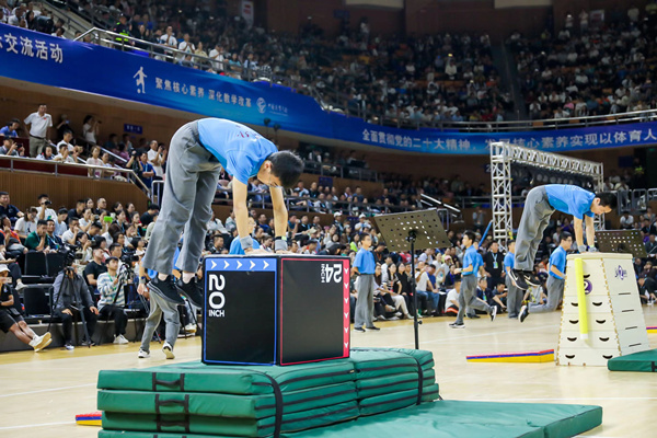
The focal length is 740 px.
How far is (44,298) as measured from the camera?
38.7 feet

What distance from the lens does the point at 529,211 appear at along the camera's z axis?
10164mm

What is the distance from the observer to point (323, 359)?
478cm

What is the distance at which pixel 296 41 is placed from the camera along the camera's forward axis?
30328 mm

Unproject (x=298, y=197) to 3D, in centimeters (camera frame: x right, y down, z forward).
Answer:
(-87, -62, 2150)

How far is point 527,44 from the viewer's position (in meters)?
34.2

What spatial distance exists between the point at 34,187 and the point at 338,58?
60.1 feet

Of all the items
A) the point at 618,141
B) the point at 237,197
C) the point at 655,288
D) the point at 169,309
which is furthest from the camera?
the point at 618,141

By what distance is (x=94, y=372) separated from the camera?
8492mm

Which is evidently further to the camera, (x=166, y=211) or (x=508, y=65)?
(x=508, y=65)

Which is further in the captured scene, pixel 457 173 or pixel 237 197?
pixel 457 173

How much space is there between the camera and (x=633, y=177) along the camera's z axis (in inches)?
1215

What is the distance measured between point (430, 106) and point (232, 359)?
27.7 metres

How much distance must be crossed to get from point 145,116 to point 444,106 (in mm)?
13543

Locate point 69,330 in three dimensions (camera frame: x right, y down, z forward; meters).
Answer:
(-4.13, 1.77, 11.84)

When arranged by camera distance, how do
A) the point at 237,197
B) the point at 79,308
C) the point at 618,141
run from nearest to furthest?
the point at 237,197 < the point at 79,308 < the point at 618,141

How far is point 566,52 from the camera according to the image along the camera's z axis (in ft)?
109

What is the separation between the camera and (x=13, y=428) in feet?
17.4

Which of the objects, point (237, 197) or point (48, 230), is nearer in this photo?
point (237, 197)

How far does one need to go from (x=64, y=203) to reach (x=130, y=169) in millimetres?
1936

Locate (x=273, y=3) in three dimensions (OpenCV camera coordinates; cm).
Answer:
(-232, -903, 3114)

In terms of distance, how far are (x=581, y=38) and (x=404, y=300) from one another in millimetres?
20123

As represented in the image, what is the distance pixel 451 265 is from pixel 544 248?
7508mm
